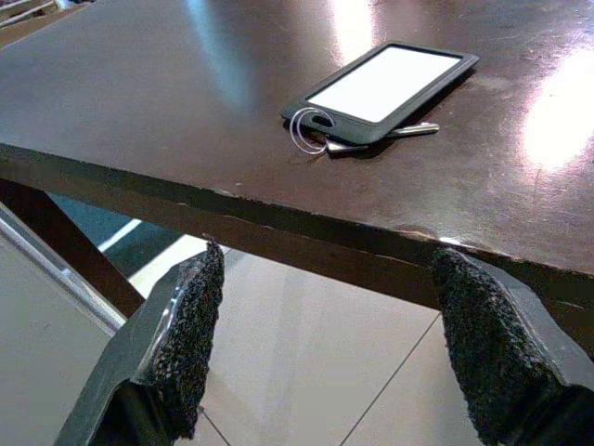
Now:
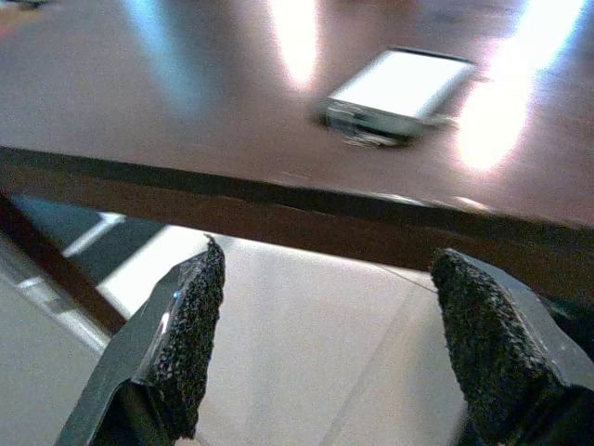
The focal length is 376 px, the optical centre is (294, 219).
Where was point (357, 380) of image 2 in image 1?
[381, 384]
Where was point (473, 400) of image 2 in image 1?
on the gripper
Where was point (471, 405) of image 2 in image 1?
on the gripper
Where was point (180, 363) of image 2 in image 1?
on the gripper
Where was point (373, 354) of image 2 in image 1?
[400, 358]
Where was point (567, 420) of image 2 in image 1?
on the gripper
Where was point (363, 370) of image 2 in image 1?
[388, 373]
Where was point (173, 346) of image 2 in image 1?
on the gripper
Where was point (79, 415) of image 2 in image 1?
on the gripper
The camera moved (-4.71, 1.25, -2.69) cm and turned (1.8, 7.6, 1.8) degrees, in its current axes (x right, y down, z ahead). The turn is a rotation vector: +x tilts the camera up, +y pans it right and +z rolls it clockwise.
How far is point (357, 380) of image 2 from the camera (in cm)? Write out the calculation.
Same point in image 1: (381, 384)
Lens distortion: small
Without the rotation = (381, 384) rotated by (-1.8, -7.6, -1.8) degrees = (336, 392)
Shift in x = 336 − 357 = -21 px
Pixels from centre = 336 − 294 = 42 px
Depth = (focal length × move right − pixels from centre × move ahead) ÷ shift = (376 × (-4.71) − 42 × (-2.69)) ÷ (-21) = (-1770.96 − (-112.98)) ÷ (-21) = -1657.98 ÷ (-21) = 79.0 cm
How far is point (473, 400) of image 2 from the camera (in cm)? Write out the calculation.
Same point in image 1: it moves with the camera, so can't triangulate
Estimated depth ≈ 8.6 cm
